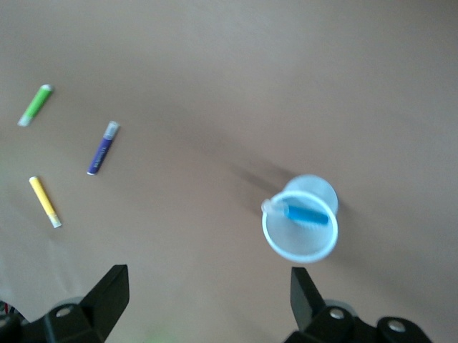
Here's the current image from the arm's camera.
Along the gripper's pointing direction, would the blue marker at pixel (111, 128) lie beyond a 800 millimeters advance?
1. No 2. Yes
1

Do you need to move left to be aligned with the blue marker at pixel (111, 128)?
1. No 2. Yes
2

